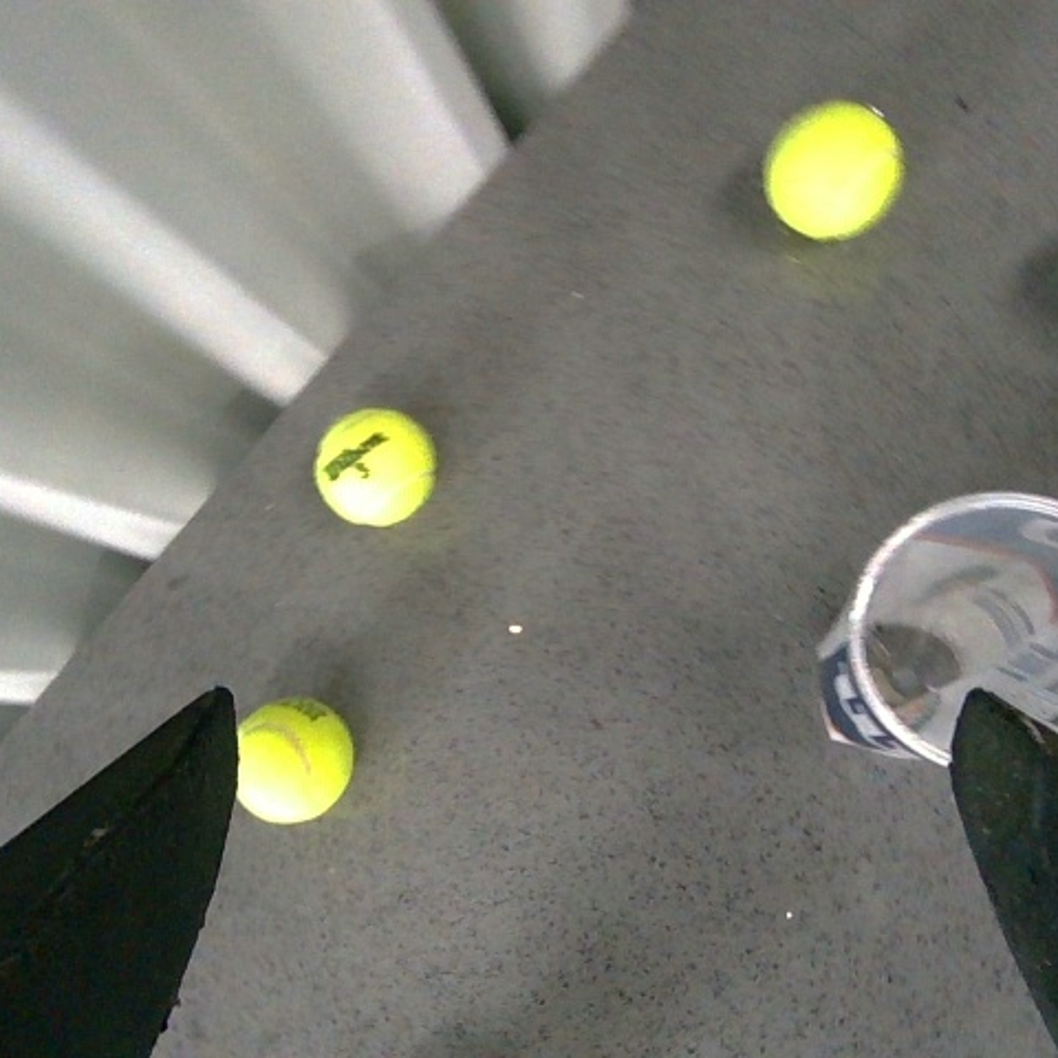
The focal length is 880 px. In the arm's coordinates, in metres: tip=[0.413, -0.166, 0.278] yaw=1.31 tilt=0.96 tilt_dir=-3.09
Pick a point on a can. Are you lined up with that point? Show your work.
Can: at (1045, 574)
Spot straight below the gripper: (820, 850)
Gap right in the picture ≈ 0.087 m
Gap up in the picture ≈ 0.076 m
Picture right, in the arm's axes = (cos(yaw), sin(yaw)) = (cos(1.31), sin(1.31)) = (0.258, 0.966)
Picture up, in the arm's axes = (-sin(yaw), cos(yaw)) = (-0.966, 0.258)
Move = gap right × picture right + gap up × picture up = 0.087 × (0.258, 0.966) + 0.076 × (-0.966, 0.258) = (-0.051, 0.104) m
Goal = tip + move = (0.413, -0.166) + (-0.051, 0.104) = (0.362, -0.062) m
Distance to move = √((-0.051)² + 0.104²) = 0.116 m
Lined up (within 0.02 m)? 0.116 ≥ 0.02, so no
